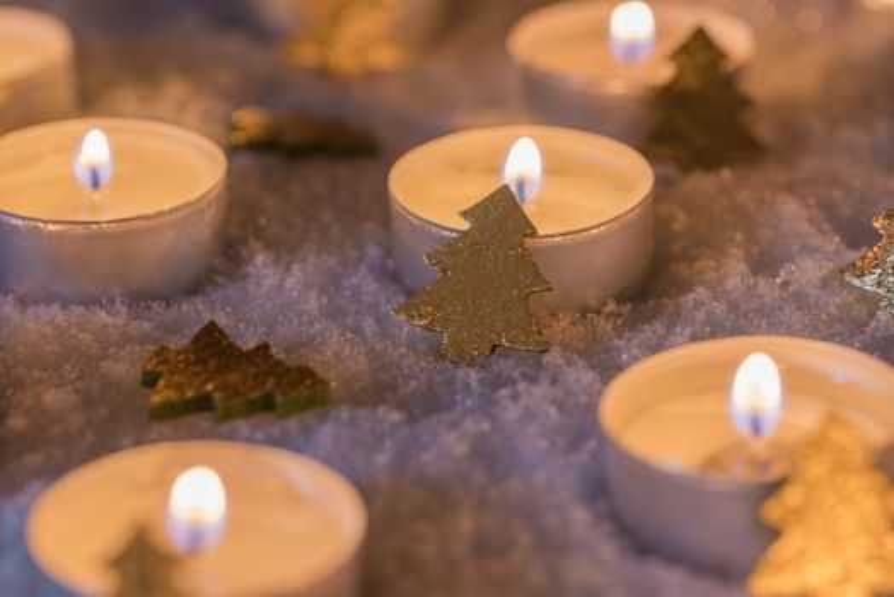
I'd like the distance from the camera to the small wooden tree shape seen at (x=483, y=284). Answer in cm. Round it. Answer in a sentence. The distance from the camera to the small wooden tree shape seen at (x=483, y=284) is 31 cm.
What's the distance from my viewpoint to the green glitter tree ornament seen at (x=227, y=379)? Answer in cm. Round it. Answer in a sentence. The green glitter tree ornament seen at (x=227, y=379) is at a depth of 30 cm.
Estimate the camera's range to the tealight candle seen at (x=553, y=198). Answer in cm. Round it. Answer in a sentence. Relative to the camera, the tealight candle seen at (x=553, y=198) sits at a depth of 34 cm.
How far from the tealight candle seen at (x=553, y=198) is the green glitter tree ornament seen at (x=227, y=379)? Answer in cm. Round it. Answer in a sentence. Going straight from the green glitter tree ornament seen at (x=227, y=379) to the tealight candle seen at (x=553, y=198) covers 6 cm.
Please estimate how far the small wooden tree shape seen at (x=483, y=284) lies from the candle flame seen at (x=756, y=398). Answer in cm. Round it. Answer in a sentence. The distance from the small wooden tree shape seen at (x=483, y=284) to the candle flame seen at (x=756, y=398) is 5 cm.
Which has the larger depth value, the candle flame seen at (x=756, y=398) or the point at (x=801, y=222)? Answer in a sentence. As for the candle flame seen at (x=756, y=398) and the point at (x=801, y=222), the farther away is the point at (x=801, y=222).
